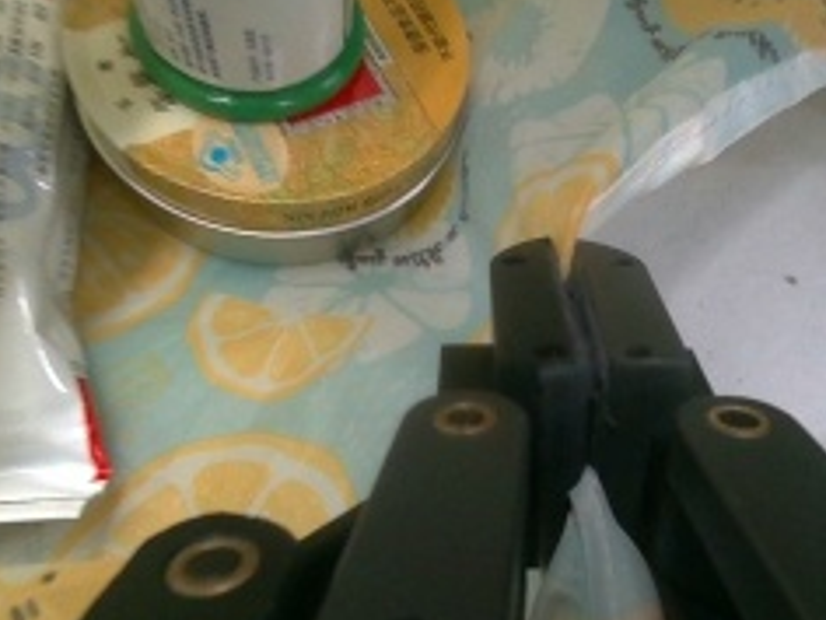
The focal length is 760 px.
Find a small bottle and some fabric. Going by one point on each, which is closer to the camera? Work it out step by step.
Small bottle: at (246, 22), depth ≈ 11.2 cm
Fabric: at (264, 369), depth ≈ 13.5 cm
Comparison: 11.2 < 13.5
Answer: small bottle
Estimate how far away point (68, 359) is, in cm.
12.0
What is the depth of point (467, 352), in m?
0.098
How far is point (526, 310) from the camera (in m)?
0.097
